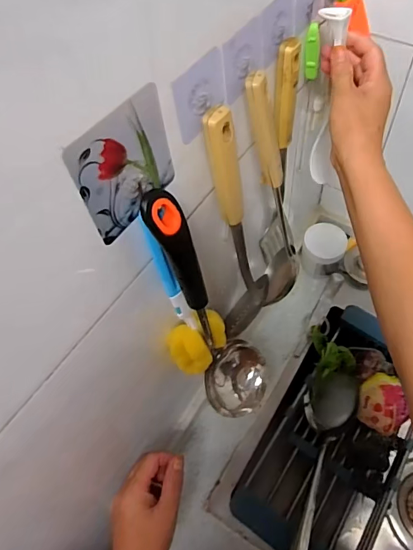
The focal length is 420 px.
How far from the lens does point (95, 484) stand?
0.53 metres

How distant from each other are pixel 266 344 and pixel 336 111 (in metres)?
0.44

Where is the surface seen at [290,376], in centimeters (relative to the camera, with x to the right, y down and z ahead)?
(14.1, 16.1, 69.7)

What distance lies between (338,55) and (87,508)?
548 millimetres

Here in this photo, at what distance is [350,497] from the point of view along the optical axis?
69.8 centimetres

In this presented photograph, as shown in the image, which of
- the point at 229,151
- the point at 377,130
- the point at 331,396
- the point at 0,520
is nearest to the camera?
the point at 229,151

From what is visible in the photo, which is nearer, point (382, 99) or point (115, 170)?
point (115, 170)

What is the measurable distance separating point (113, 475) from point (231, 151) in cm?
41.7

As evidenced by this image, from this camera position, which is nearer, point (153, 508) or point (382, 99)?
point (382, 99)

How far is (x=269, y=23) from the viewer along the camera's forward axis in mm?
322

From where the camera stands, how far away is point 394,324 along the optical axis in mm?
341

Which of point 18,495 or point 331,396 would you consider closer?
point 18,495

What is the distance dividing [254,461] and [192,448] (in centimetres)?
9.3

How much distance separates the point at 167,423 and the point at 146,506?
0.498 ft

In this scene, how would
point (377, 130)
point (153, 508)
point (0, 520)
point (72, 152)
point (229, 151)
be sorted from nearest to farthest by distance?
point (72, 152) < point (229, 151) < point (377, 130) < point (0, 520) < point (153, 508)

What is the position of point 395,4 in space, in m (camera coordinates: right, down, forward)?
(0.230, -0.331, 0.452)

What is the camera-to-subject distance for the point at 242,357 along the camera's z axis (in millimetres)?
513

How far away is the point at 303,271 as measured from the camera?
781 mm

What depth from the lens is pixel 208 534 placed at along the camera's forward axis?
60.7cm

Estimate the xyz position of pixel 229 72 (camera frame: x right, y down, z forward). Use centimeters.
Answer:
(1.9, -15.8, 31.0)

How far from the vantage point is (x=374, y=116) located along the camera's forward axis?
1.168 ft

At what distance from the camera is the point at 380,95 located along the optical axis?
358 millimetres

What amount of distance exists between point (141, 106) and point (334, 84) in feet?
0.74
